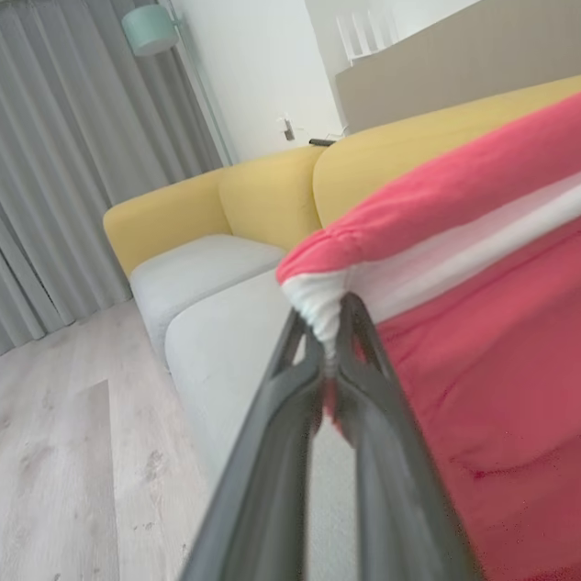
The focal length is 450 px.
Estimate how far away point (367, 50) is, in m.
1.60
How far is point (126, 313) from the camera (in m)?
2.87
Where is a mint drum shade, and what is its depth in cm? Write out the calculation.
Pixel: (148, 29)
Endpoints: (127, 38), (173, 21)
Size in pixels = sqrt((173 - 127)^2 + (38 - 21)^2) = 49 px
True size ≈ 28.8 cm
Depth = focal length * true size / size in pixels = 450 * 28.8 / 49 = 264.5 cm
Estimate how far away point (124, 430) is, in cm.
149.4
